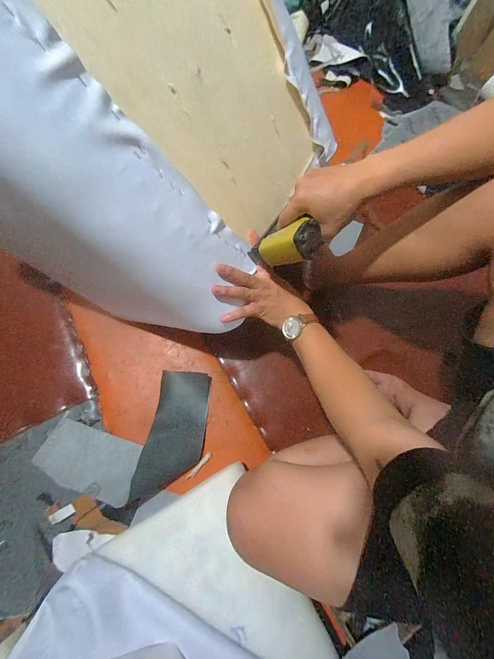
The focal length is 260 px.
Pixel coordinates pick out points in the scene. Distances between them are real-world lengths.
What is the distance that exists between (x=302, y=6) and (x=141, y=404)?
55.58 inches

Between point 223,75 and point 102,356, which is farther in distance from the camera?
point 102,356

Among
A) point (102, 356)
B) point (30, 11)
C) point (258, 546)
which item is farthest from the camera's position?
point (102, 356)

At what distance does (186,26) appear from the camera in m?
0.345

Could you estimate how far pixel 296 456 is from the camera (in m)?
0.420

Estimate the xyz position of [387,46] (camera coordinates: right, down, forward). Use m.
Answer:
(0.458, -0.923, 0.861)

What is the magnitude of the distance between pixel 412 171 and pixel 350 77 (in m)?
0.891

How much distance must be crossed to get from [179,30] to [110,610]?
80.8 cm

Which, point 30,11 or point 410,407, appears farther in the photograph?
point 410,407

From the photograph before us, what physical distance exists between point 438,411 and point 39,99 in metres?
0.729

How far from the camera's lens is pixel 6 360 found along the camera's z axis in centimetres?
61.4

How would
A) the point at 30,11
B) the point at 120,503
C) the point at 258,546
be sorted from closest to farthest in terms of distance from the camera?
the point at 30,11, the point at 258,546, the point at 120,503

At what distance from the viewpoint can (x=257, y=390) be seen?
61.5 centimetres

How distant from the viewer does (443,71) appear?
33.98 inches

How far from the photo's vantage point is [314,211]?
373mm

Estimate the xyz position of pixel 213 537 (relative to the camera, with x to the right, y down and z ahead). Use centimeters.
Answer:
(-5.6, 35.1, 44.6)

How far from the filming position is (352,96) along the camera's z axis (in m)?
0.884

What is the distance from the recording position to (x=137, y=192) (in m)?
0.336

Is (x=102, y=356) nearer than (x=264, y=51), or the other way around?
(x=264, y=51)

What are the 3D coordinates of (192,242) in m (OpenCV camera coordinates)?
(-0.081, -0.129, 0.393)

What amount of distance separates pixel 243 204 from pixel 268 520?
0.484 meters

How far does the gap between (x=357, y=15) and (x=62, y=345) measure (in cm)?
137.1

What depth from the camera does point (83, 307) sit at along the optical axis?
642mm
